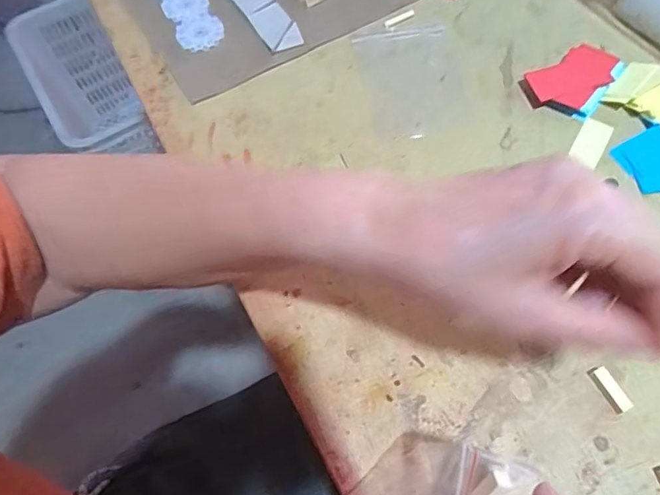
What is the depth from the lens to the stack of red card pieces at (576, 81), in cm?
41.2
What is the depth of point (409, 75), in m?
0.429
